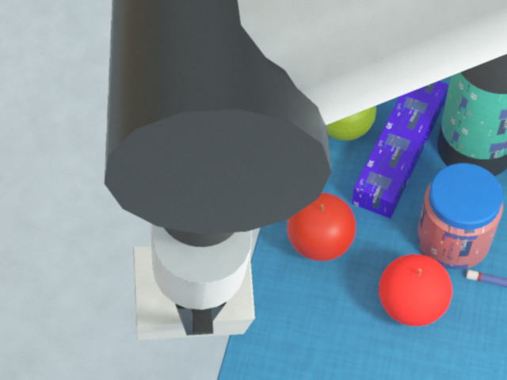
the jar at column 459, row 215 → the box at column 399, row 149 length (meters): 0.146
the box at column 399, row 149 observed depth (meters): 1.072
the jar at column 459, row 215 depth value (meters): 0.951
camera depth of the point at column 482, row 125 (meters): 1.006
3D dist the point at column 428, row 19 to the point at column 127, row 191 (meters): 0.152
